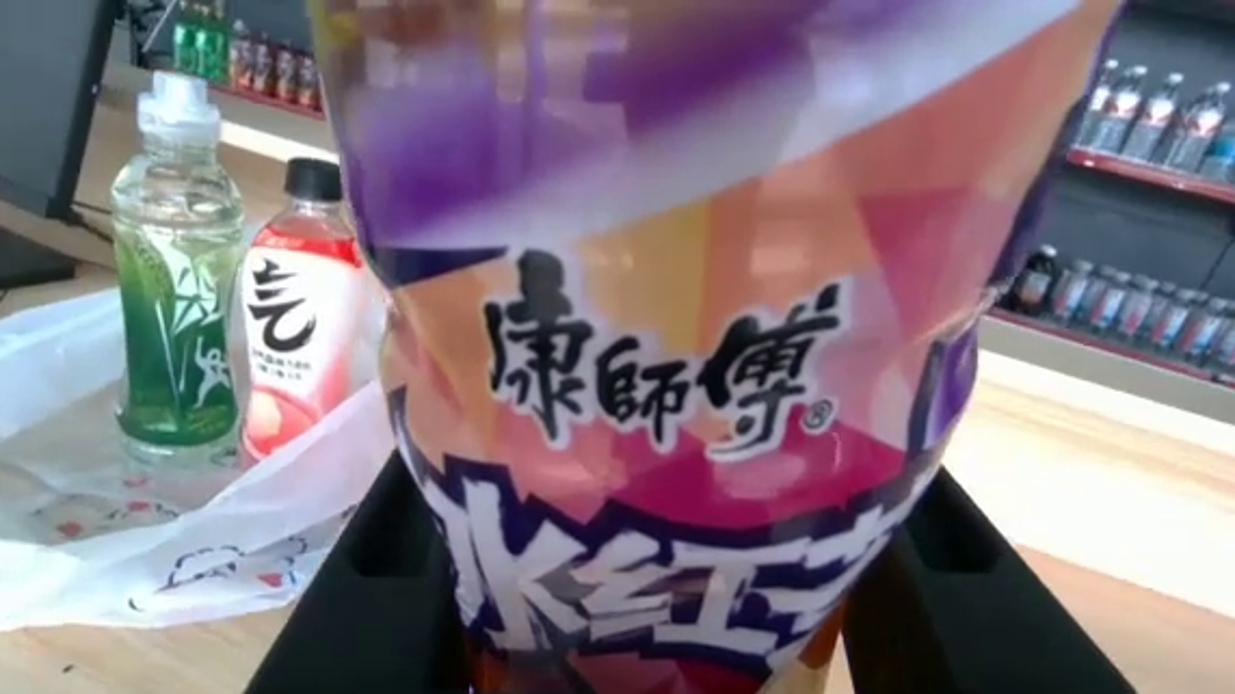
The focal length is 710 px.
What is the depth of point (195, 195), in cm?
38.5
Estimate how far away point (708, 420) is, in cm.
6.0
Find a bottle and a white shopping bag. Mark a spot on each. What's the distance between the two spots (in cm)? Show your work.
Bottle: pixel (178, 208), depth ≈ 38.0 cm
White shopping bag: pixel (226, 543), depth ≈ 34.0 cm
Gap in the image plane ≈ 17.7 cm
Depth gap = 38.0 - 34.0 = 4.0 cm
Distance = sqrt(gap in the image plane^2 + depth gap^2) = sqrt(17.7^2 + 4.0^2) = 18.1 cm
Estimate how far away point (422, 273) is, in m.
0.058
